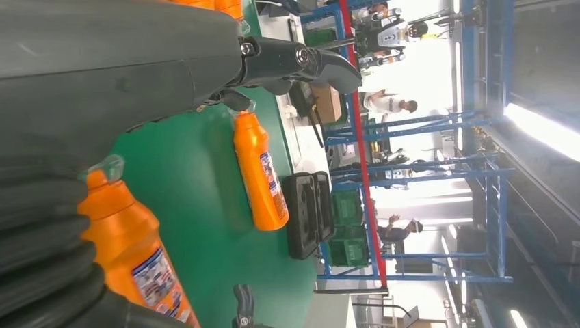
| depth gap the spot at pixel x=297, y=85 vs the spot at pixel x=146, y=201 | 60.8 centimetres |
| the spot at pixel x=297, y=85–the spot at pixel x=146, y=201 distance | 72.2 centimetres |
